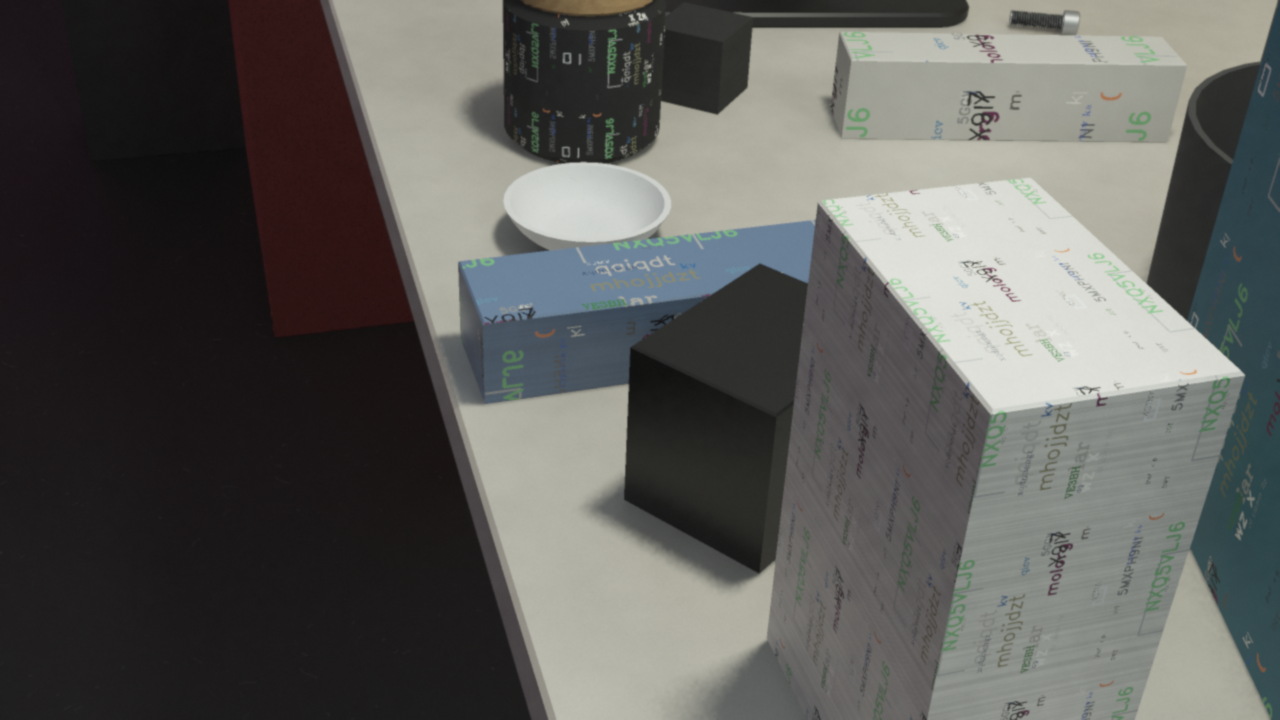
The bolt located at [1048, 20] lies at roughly 94.4 centimetres from the camera.
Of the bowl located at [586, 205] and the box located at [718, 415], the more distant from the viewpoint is the bowl.
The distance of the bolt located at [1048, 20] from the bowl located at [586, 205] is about 38.2 centimetres.
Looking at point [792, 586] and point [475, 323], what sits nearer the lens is point [792, 586].
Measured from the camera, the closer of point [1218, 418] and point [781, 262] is point [1218, 418].
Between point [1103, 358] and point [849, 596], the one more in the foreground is point [1103, 358].
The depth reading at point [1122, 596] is 37.2 centimetres.
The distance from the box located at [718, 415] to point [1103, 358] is 17.6 centimetres.
